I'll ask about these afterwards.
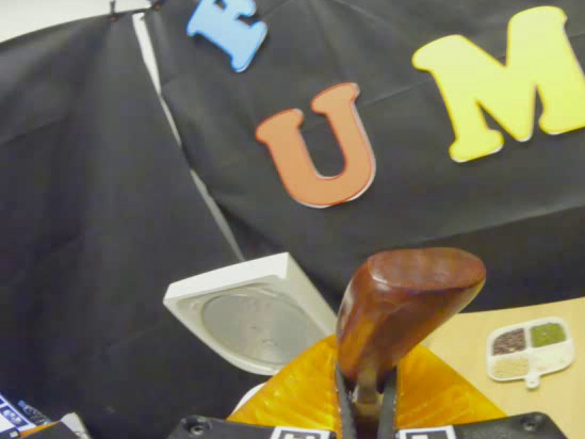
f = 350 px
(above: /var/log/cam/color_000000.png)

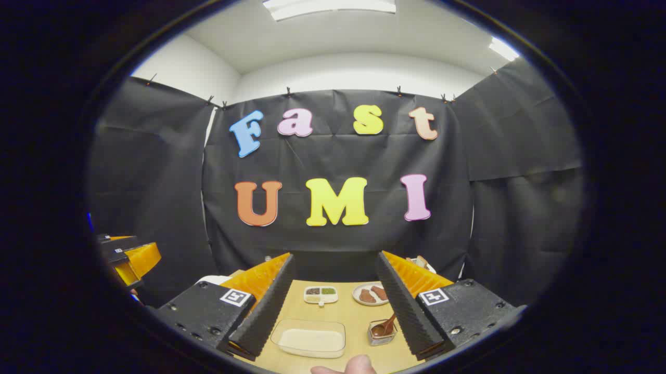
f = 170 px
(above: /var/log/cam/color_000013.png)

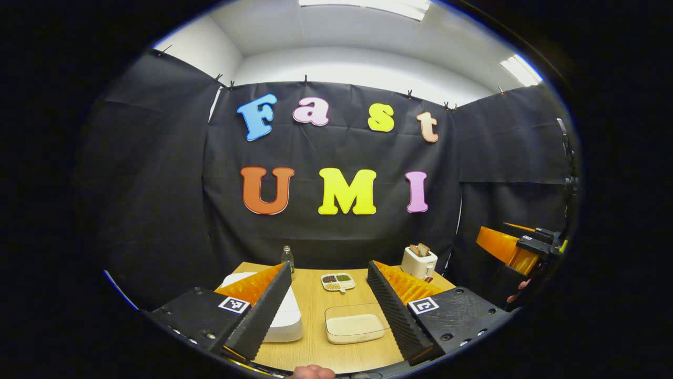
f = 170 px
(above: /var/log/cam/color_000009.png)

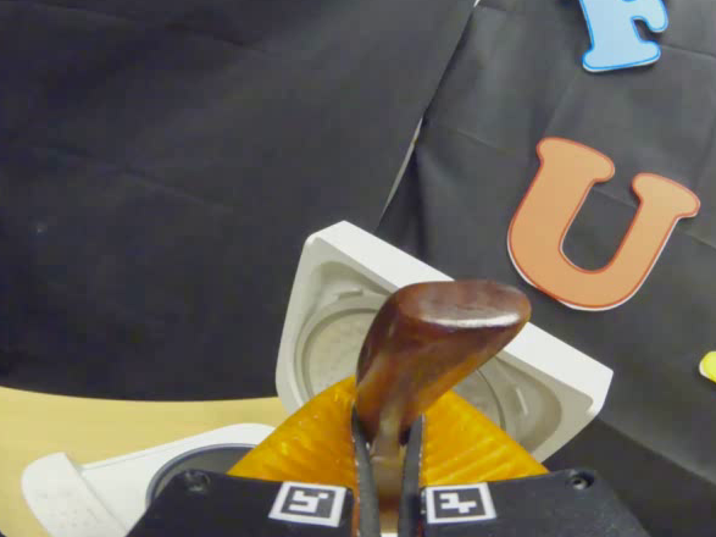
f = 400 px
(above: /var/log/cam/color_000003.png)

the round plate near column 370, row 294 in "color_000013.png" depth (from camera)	64.8 cm
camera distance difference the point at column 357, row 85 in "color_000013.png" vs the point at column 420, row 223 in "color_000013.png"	26.1 cm
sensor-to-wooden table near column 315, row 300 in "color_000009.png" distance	57.3 cm
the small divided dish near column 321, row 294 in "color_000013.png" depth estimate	66.8 cm
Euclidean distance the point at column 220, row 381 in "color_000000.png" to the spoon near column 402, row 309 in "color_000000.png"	142.4 cm
